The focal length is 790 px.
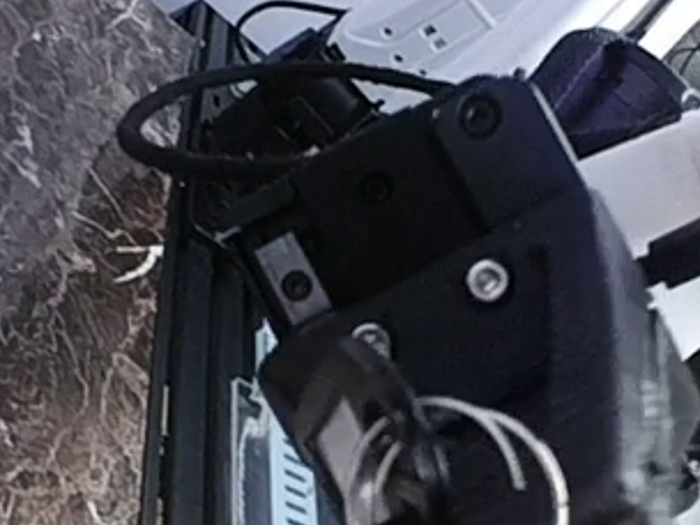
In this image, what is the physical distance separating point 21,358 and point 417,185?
27.1 centimetres

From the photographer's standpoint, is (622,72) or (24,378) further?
(24,378)

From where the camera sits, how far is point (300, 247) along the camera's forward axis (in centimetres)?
15.3

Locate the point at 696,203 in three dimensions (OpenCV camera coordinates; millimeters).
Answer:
(67, -11, 142)

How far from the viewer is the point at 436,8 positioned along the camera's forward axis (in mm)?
432

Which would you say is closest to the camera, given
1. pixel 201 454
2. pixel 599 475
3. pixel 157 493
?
pixel 599 475

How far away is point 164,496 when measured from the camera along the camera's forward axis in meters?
0.38

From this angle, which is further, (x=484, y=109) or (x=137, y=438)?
(x=137, y=438)

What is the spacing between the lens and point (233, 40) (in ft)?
2.39

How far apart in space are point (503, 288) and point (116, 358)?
31.7cm

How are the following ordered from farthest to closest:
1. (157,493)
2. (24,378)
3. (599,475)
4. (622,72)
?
1. (157,493)
2. (24,378)
3. (622,72)
4. (599,475)

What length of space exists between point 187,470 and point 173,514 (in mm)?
30

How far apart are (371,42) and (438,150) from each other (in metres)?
0.34

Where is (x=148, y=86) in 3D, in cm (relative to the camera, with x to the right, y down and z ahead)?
(-15.0, -13.0, 56.5)

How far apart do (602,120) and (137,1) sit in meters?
0.50

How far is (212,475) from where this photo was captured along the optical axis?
1.354 ft

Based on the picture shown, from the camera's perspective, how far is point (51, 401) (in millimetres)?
351

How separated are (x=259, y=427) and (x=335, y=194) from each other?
1.092ft

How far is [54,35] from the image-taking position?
1.630 feet

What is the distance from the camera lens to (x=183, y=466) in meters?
0.40

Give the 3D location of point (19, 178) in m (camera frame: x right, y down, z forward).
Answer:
(-0.181, -0.044, 0.405)

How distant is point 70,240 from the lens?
41.7 centimetres

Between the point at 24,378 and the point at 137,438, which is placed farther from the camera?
the point at 137,438
